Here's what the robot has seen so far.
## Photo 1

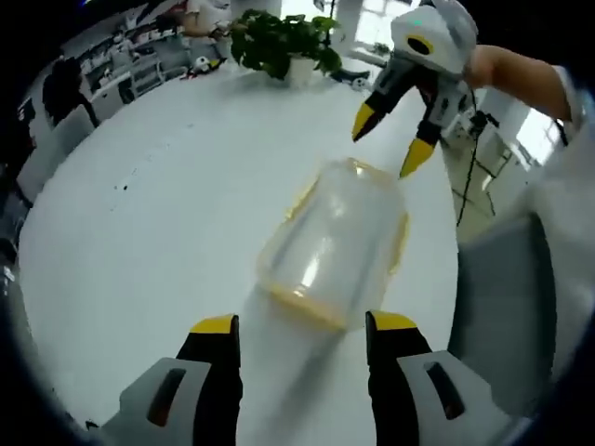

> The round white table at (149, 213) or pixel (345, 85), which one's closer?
round white table at (149, 213)
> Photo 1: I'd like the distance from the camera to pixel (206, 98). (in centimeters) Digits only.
44.9
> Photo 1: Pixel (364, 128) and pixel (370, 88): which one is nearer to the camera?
pixel (364, 128)
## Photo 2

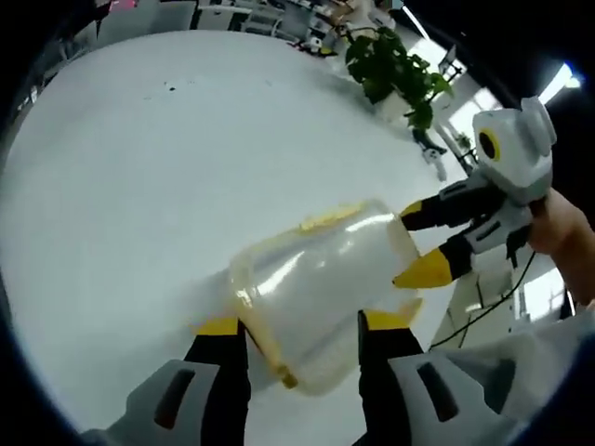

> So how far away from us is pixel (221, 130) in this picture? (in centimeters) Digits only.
23.2
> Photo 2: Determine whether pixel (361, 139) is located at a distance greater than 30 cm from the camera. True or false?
True
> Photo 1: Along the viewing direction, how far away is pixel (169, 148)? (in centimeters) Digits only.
31.4
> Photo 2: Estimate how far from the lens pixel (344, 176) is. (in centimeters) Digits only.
30.2
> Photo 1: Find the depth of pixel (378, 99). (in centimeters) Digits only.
18.1
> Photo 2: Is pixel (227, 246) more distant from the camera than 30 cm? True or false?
False
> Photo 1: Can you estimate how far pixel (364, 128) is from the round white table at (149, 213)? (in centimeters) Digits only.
32.1
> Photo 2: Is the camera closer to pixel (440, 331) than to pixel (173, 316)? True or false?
False
